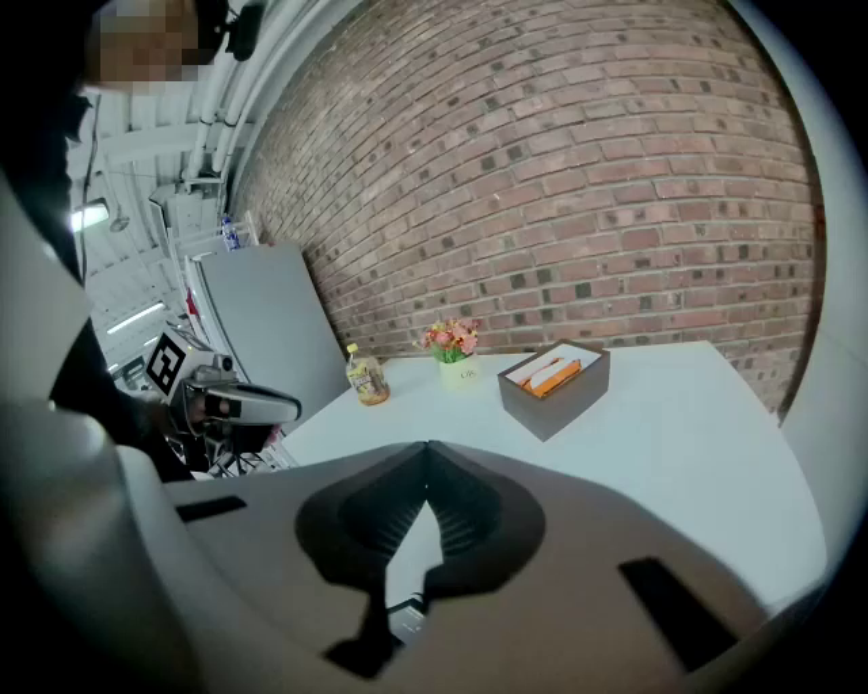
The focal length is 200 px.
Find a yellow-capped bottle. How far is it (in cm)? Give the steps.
Pixel: (366, 377)
Edges: (350, 344), (379, 402)
Apparent size = √((379 − 350)² + (402 − 344)²) = 65 px
Physical size ≈ 20.5 cm
Depth = focal length × physical size / apparent size = 200 × 20.5 / 65 = 63.1 cm
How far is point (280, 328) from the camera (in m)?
0.85
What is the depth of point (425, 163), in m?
0.54
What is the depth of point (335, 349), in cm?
108.8
